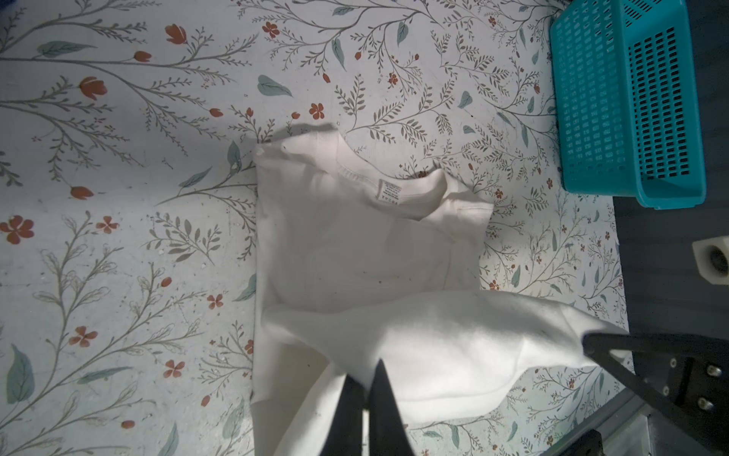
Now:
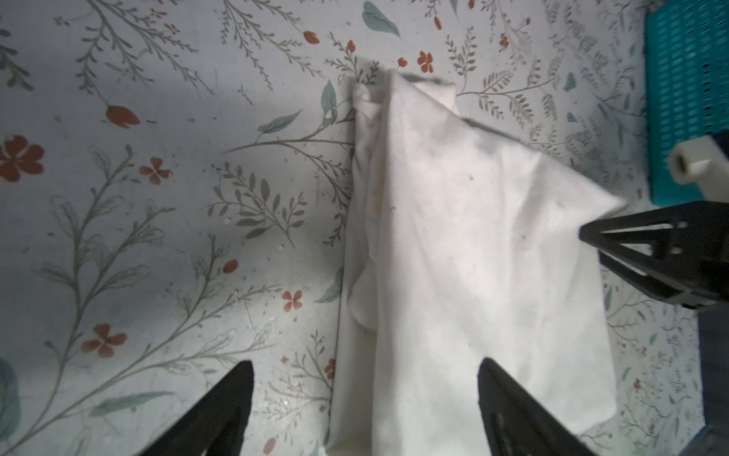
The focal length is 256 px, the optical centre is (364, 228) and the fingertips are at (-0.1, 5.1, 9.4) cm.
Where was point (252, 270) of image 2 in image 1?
[182, 283]
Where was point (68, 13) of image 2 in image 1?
[40, 133]
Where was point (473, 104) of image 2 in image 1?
[364, 136]
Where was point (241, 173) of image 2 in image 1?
[169, 218]
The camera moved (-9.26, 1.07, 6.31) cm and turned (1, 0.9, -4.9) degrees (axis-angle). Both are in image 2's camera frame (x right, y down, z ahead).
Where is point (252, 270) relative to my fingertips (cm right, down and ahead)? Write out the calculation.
Match in image 1: (182, 283)
Lens distortion: small
Without the rotation = (182, 283) rotated by (-1, -0.9, 4.9) degrees = (171, 272)
Shift in x = 171 - 252 = -81 px
Pixels from centre = 171 - 364 = -193 px
Depth = (focal length * move right - pixels from centre * move ahead) / shift = (256 * (-9.26) - (-193) * 6.31) / (-81) = (-2370.56 - (-1217.83)) / (-81) = -1152.73 / (-81) = 14.2 cm
Right of the camera = (x - centre x) * depth / focal length = (252 - 364) * 14.2 / 256 = -6.2 cm
Down from the camera = (y - centre y) * depth / focal length = (270 - 228) * 14.2 / 256 = 2.3 cm
From the fingertips = (right, down, depth) - fingertips = (-6.2, 2.3, 14.2) - (-0.1, 5.1, 9.4) = (-6.1, -2.8, 4.8) cm
Between the fingers? no
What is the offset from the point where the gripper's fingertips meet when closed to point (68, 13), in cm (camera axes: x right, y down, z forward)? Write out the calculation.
Match in image 1: (40, 133)
Lens distortion: small
Without the rotation = (40, 133) rotated by (-1, -0.9, 4.9) degrees = (41, 108)
Shift in y = 108 - 13 = 95 px
Pixels from centre = 108 - 228 = -120 px
Depth = (focal length * move down - pixels from centre * move ahead) / shift = (256 * 1.07 - (-120) * 6.31) / 95 = (273.92 - (-757.2)) / 95 = 1031.12 / 95 = 10.9 cm
Right of the camera: about -12.6 cm
Down from the camera: about -8.6 cm
From the fingertips = (right, down, depth) - fingertips = (-12.6, -8.6, 10.9) - (-0.1, 5.1, 9.4) = (-12.5, -13.7, 1.5) cm
Between the fingers? no
